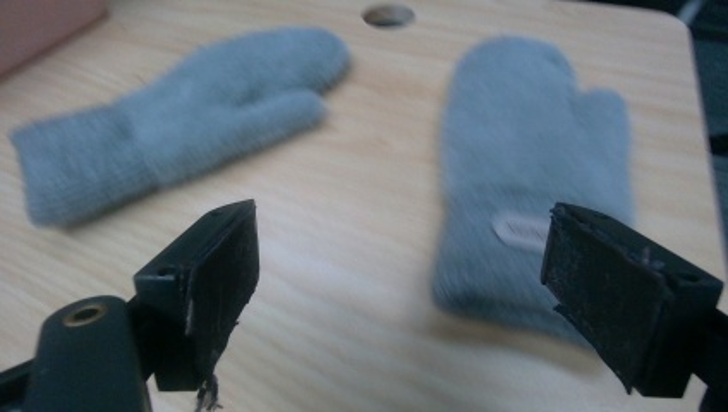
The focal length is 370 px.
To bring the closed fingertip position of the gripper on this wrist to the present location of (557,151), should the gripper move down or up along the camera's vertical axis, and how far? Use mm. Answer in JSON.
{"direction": "up", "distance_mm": 35}

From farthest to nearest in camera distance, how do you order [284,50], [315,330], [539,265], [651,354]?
1. [284,50]
2. [315,330]
3. [539,265]
4. [651,354]

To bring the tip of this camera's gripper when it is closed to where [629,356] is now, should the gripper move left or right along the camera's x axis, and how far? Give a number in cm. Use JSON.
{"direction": "right", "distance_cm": 4.1}

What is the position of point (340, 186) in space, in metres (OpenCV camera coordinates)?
(-0.014, -0.012, 0.225)

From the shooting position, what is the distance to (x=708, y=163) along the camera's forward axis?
8.85 inches

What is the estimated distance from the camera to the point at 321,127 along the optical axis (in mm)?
258

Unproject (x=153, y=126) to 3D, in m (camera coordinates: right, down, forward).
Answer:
(-0.128, -0.048, 0.226)

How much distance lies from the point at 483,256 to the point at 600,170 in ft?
0.289

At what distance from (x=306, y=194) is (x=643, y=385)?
7.13 inches

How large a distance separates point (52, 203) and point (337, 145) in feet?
0.523

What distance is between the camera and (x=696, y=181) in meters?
0.216

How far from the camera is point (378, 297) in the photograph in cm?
18.1

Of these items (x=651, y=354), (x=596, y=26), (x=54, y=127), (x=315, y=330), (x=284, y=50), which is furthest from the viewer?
(x=596, y=26)

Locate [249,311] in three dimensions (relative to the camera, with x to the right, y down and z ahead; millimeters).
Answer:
(-55, 51, 180)

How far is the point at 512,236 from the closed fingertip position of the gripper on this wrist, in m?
0.072

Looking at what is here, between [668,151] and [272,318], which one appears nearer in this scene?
[272,318]

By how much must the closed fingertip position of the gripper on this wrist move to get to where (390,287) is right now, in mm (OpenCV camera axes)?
(5, 34, 72)

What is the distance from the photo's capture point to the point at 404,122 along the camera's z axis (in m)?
0.258

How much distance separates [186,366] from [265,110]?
19.6 cm

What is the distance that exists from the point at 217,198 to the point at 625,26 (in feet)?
1.208

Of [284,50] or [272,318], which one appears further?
[284,50]

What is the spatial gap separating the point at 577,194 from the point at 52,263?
27.4cm

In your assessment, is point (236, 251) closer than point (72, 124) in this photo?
Yes

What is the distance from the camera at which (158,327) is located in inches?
2.56

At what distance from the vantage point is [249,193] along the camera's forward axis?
0.225 metres

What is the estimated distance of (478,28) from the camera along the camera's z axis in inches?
13.12

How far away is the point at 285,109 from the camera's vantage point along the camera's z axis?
0.242 m
